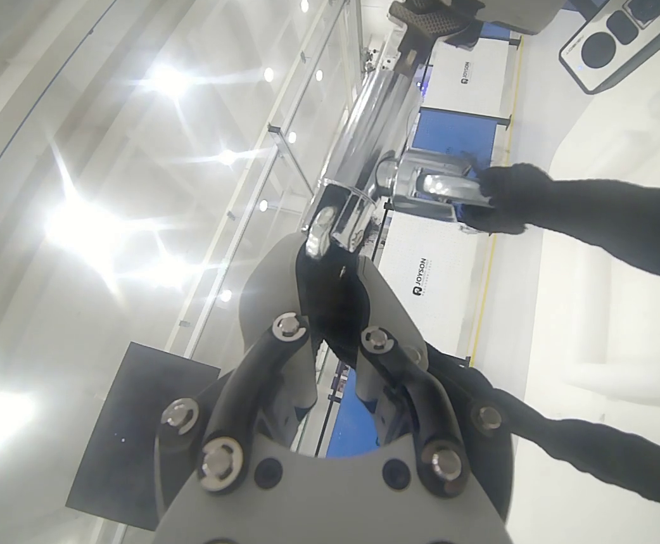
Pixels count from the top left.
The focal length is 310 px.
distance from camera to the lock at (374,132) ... 9.8 centimetres
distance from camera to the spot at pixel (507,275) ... 252.9 centimetres
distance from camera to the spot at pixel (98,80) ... 278.4 centimetres
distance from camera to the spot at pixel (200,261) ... 428.5 centimetres
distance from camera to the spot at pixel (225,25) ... 357.7 centimetres
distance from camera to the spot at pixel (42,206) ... 293.0 centimetres
